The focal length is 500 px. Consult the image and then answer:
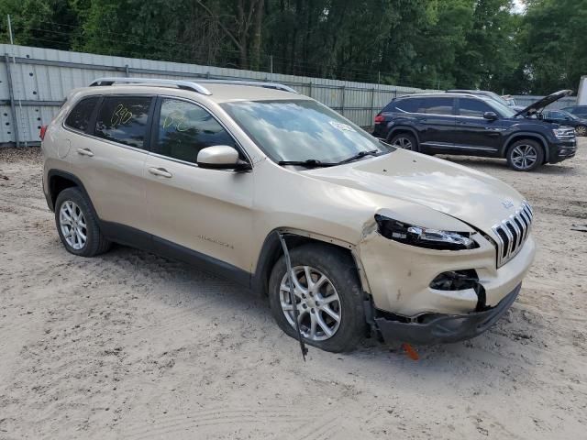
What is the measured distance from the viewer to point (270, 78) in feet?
60.6

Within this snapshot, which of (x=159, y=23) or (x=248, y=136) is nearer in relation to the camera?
(x=248, y=136)

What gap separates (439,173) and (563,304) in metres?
1.62

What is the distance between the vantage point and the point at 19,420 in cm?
272

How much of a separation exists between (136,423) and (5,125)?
1094 centimetres

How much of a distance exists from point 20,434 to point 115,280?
208 cm

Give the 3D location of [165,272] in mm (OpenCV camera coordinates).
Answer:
(-1223, 504, 4777)

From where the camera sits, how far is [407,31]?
3281cm

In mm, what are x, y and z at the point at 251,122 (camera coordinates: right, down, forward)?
(-319, -747, 3818)

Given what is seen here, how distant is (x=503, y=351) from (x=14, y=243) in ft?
16.6

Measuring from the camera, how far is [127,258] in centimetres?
512

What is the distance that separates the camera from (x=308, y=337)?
3.44 m

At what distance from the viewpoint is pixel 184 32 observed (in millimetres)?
23375

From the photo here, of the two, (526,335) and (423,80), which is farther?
(423,80)

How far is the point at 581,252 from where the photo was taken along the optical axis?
565 centimetres

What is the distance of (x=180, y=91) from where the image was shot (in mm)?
4176

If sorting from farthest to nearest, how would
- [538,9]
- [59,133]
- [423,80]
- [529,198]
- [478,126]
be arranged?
[538,9], [423,80], [478,126], [529,198], [59,133]

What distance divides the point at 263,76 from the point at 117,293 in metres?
15.2

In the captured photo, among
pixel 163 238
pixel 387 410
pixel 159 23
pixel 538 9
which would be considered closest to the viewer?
pixel 387 410

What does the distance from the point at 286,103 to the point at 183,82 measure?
888 mm

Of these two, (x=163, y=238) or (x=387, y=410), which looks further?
(x=163, y=238)

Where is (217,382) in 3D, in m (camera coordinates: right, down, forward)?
(-0.47, 1.00, 3.08)

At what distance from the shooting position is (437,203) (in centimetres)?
311
